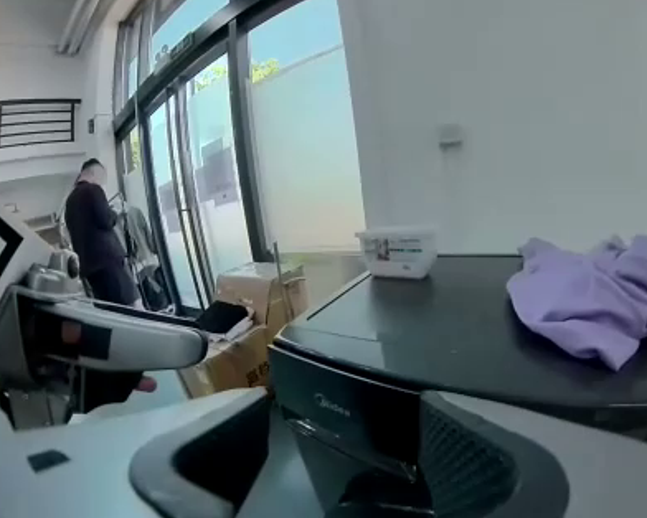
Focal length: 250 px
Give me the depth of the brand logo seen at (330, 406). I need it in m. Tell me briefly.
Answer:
The camera sees the brand logo seen at (330, 406) at a depth of 0.235 m.
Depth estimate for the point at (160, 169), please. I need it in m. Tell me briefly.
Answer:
The distance between the lens and the point at (160, 169) is 2.354 m.
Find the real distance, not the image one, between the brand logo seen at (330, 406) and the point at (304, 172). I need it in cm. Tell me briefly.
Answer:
From the brand logo seen at (330, 406) to the point at (304, 172) it is 143.5 cm.
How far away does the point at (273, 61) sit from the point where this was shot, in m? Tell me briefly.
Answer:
From the lens, the point at (273, 61) is about 1.451 m away.
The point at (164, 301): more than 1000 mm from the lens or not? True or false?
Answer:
True
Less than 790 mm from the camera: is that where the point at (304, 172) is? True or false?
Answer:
False
